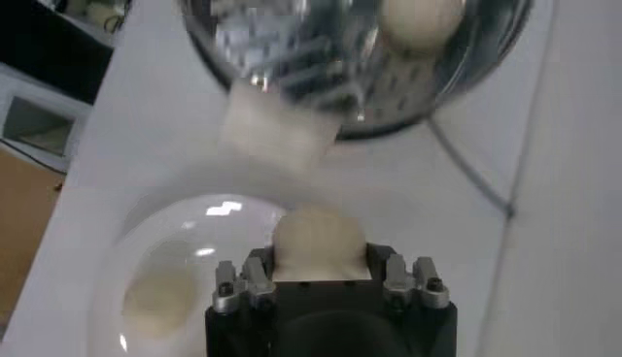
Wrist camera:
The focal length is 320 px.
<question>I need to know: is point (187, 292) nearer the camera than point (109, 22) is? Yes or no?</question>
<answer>yes</answer>
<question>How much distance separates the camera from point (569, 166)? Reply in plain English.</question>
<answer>The depth at point (569, 166) is 403 millimetres.</answer>
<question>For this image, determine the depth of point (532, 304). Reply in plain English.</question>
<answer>In this image, the depth of point (532, 304) is roughly 397 millimetres.</answer>
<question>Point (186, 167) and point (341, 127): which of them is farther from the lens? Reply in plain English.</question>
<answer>Between point (186, 167) and point (341, 127), the one lying at greater depth is point (186, 167).</answer>
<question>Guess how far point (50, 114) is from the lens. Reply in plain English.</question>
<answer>Point (50, 114) lies at roughly 930 millimetres from the camera.</answer>
